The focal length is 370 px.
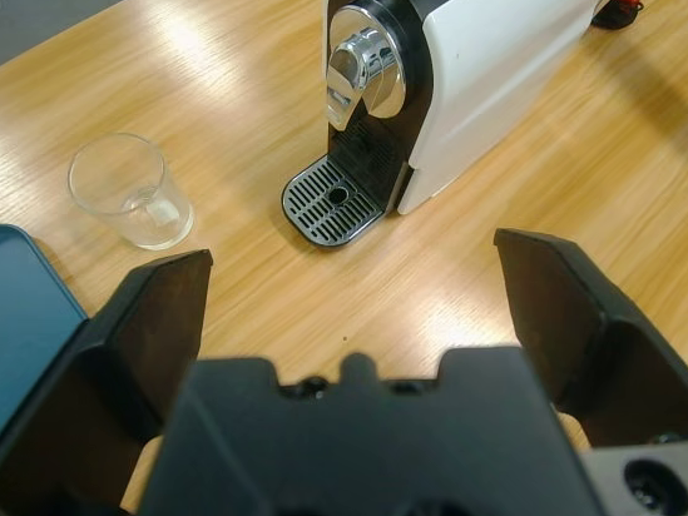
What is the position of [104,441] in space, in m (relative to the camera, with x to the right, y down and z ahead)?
(-0.049, 0.037, 0.074)

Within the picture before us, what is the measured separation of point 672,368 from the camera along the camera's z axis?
63 millimetres

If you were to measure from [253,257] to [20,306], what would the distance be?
210mm

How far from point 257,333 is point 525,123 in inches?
15.13

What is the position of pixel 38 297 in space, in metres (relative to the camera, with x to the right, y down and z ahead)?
(-0.277, 0.036, 0.335)

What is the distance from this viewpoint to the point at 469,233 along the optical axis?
0.391 metres

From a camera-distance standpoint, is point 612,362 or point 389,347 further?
point 389,347

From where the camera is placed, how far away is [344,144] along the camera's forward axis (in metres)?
0.338

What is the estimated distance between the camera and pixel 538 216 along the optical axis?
0.404 meters

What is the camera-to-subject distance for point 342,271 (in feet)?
1.204

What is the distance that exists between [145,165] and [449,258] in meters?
0.300

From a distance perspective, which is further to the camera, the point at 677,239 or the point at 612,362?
the point at 677,239

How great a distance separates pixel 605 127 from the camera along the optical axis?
17.73 inches

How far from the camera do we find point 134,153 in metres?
0.322

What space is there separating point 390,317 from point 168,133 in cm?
30.0

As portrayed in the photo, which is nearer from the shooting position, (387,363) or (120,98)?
(387,363)

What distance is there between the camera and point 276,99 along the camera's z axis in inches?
16.75
